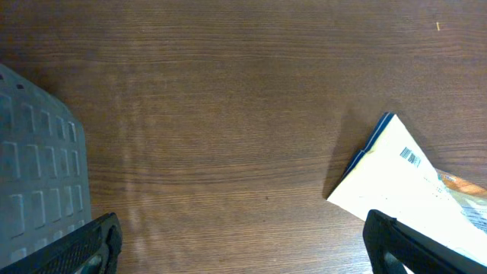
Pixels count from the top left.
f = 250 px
Centering the tool tip on the grey basket at (x=44, y=191) calls for a sideways translation of 0.174 metres to the left.
The forward offset of the grey basket at (x=44, y=191) from the gripper's fingertips along the gripper's axis is 0.100 metres.
